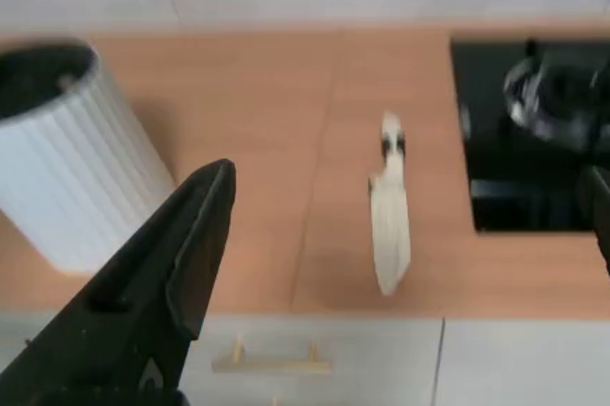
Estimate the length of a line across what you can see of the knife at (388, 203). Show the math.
Real size ≈ 4.1 cm
Edges: (372, 204), (407, 202)
Size in the image = √((407 - 372)² + (204 - 202)²) = 35 px
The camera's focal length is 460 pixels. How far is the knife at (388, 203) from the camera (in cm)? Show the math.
Depth = focal length × real size / size in the image = 460 × 4.1 / 35 = 53.9 cm
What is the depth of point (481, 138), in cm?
62.7
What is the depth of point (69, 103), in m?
0.384
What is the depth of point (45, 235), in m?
0.431
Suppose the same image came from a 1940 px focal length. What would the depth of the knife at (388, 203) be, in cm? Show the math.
Depth = focal length × real size / size in the image = 1940 × 4.1 / 35 = 227.3 cm
